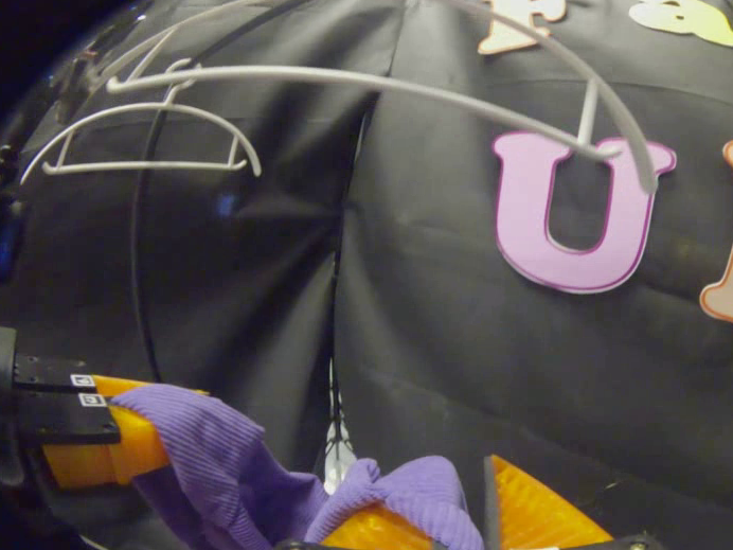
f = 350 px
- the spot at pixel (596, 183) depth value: 390 mm
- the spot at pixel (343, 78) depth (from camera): 129 mm
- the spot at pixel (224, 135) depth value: 529 mm
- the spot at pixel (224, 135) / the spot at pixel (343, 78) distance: 511 mm
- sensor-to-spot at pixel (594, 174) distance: 392 mm
